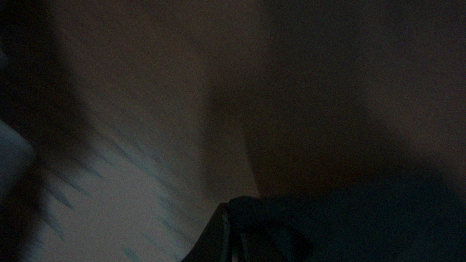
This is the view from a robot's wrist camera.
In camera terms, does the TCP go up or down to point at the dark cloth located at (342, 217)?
down
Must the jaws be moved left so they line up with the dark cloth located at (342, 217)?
no
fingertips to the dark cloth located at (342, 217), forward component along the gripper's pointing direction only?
0.049 meters
